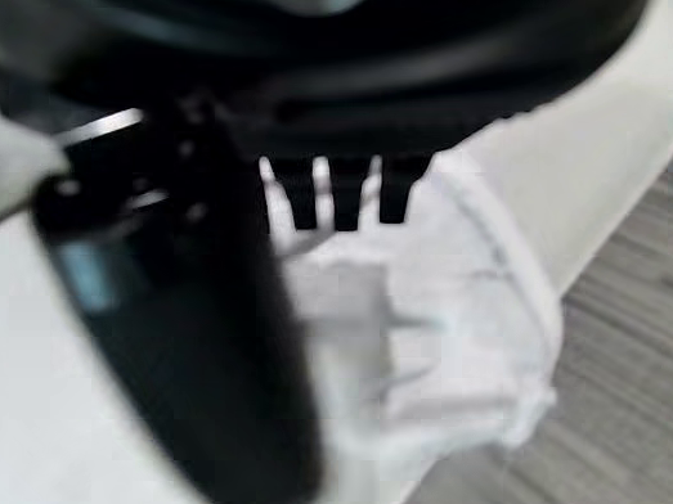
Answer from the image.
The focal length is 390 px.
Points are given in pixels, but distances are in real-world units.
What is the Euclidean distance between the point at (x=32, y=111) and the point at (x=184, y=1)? 2.8 cm
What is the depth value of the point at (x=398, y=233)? 22.1 cm
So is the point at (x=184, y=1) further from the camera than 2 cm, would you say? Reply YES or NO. YES
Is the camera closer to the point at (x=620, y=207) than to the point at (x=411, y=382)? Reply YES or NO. NO
